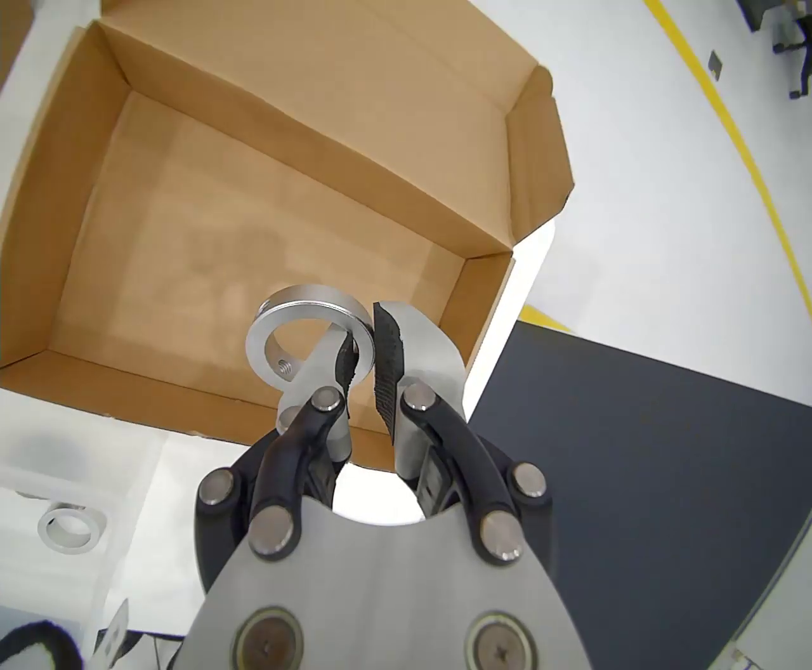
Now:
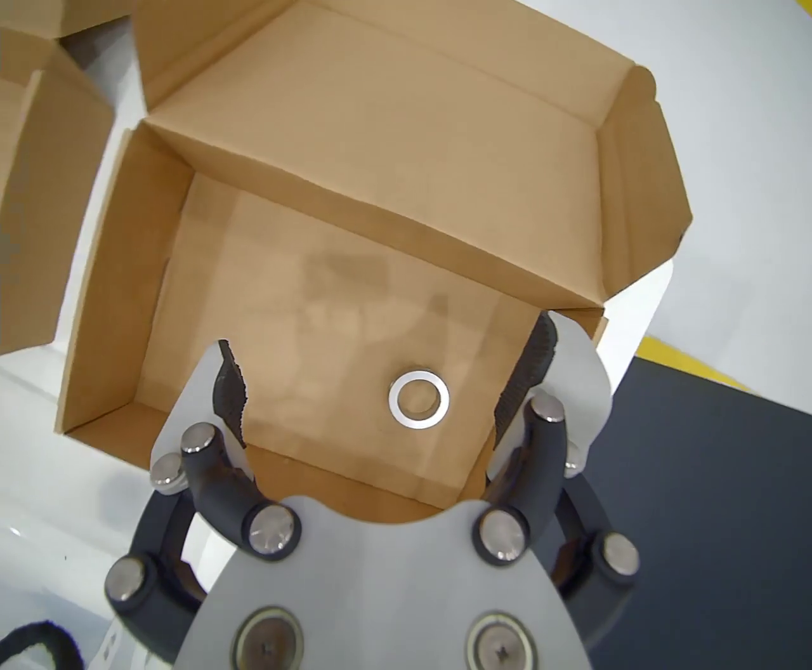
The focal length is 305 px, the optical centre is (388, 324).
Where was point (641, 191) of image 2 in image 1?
[539, 164]
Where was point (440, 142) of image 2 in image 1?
[389, 100]
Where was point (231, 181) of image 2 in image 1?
[173, 105]
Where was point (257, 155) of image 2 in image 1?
[224, 77]
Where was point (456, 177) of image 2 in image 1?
[404, 132]
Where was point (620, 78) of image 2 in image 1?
[526, 74]
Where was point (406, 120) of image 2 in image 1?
[359, 73]
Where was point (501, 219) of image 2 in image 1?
[440, 173]
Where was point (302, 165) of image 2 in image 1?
[270, 95]
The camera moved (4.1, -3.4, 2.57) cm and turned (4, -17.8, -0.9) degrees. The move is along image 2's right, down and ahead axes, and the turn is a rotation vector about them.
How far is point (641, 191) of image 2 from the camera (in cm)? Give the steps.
Match in image 1: (539, 164)
Lens distortion: too large to triangulate
Estimated depth ≈ 18.8 cm
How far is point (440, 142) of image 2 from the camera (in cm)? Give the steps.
Match in image 1: (389, 100)
Lens distortion: too large to triangulate
Estimated depth ≈ 21.1 cm
